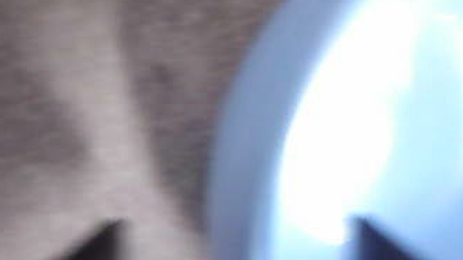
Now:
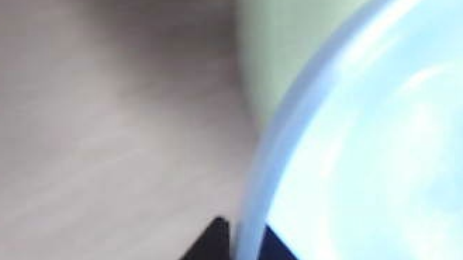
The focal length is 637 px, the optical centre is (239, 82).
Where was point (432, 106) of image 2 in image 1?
out of view
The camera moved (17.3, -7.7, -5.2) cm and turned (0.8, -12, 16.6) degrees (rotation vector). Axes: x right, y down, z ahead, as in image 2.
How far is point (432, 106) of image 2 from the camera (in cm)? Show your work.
Match in image 1: out of view, so can't triangulate
Depth by eye ~ 16.6 cm
